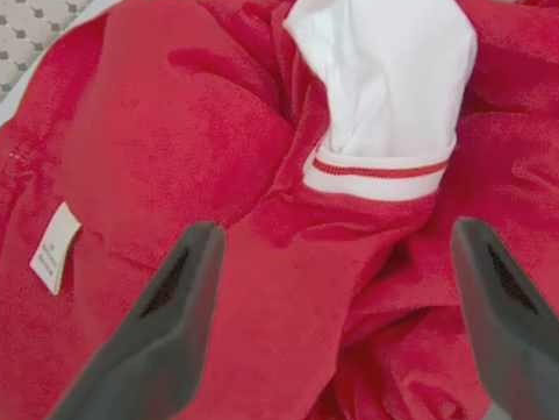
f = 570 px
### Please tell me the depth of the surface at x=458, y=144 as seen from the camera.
I'd estimate 19.3 centimetres.

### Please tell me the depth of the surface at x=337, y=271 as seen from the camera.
I'd estimate 17.1 centimetres.

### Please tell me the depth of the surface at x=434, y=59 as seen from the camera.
I'd estimate 16.8 centimetres.

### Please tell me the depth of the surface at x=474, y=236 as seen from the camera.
I'd estimate 9.3 centimetres.

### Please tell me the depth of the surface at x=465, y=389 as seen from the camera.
I'd estimate 17.5 centimetres.

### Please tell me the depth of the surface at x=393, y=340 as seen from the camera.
I'd estimate 18.6 centimetres.

